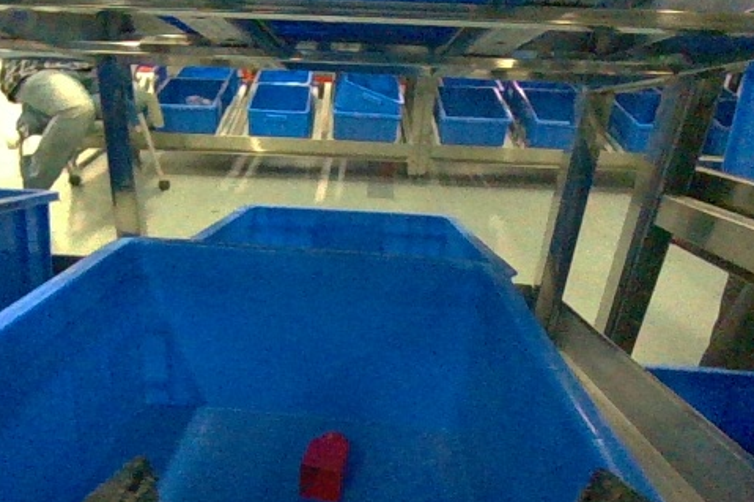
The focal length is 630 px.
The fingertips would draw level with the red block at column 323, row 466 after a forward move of 11.7 in.
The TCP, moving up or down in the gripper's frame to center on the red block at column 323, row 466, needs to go 10.2 in down.
